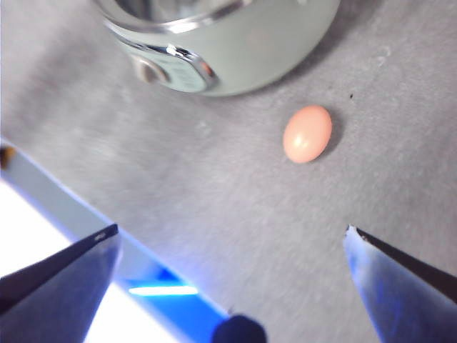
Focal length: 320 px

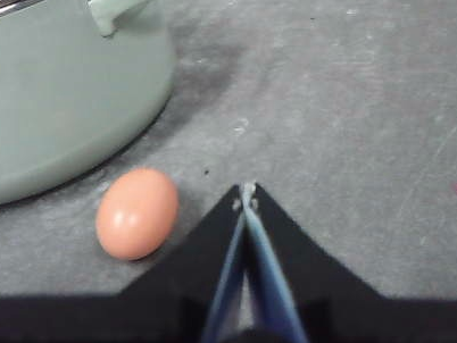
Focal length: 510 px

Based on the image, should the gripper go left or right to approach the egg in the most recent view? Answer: Left
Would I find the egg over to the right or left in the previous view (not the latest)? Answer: Right
